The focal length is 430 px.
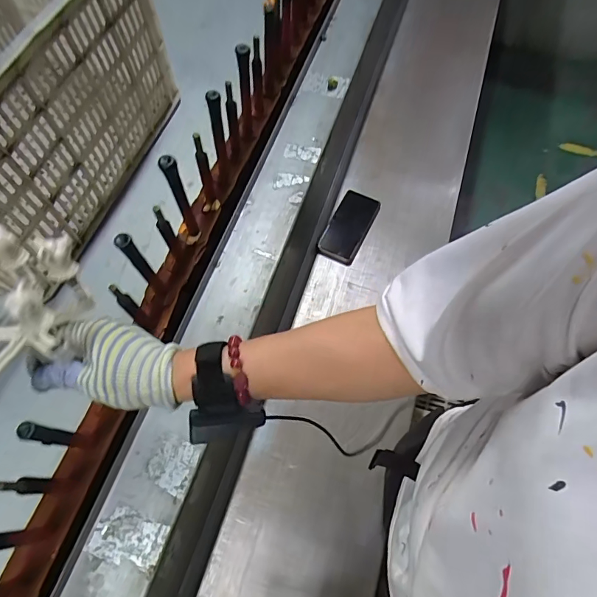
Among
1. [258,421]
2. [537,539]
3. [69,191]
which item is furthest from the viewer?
[69,191]

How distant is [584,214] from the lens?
0.212 meters

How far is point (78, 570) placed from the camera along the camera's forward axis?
47.5cm

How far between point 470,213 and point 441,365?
1.350m

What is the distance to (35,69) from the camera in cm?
47.9

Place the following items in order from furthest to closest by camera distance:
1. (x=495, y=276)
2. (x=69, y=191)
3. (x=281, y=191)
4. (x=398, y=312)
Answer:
1. (x=281, y=191)
2. (x=69, y=191)
3. (x=398, y=312)
4. (x=495, y=276)

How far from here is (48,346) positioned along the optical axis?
36.1cm

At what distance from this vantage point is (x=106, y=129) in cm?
60.6

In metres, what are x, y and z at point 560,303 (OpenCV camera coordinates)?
(0.135, 0.002, 0.220)

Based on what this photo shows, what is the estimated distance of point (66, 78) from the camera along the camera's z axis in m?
0.521

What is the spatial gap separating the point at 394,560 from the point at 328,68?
0.782 metres

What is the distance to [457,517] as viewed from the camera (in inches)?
10.20

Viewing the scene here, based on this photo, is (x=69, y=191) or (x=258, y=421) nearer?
(x=258, y=421)

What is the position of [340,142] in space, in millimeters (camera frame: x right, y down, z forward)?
(90, -329, 907)

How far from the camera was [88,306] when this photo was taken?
1.275 feet

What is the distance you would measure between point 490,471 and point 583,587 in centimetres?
7.4

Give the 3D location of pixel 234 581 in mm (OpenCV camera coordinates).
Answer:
(-93, 408, 620)

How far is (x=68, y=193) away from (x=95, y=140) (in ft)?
0.271

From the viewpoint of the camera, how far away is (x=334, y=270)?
2.757ft

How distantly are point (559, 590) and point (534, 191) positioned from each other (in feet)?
5.671

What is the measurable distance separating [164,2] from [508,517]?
1232 mm

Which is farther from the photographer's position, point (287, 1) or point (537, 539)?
point (287, 1)

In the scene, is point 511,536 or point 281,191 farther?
point 281,191
